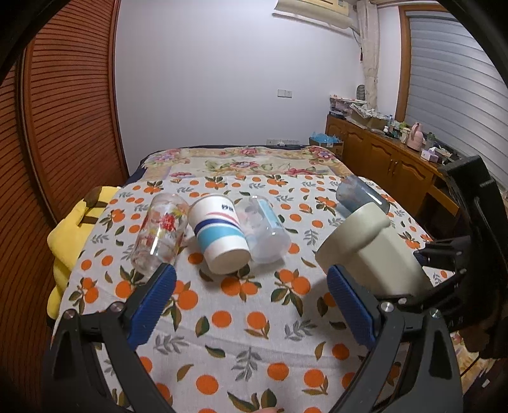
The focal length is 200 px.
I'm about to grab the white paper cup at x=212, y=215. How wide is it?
5.4 centimeters

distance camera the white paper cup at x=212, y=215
23.0 centimeters

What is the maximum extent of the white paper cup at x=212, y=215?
10.0 centimeters

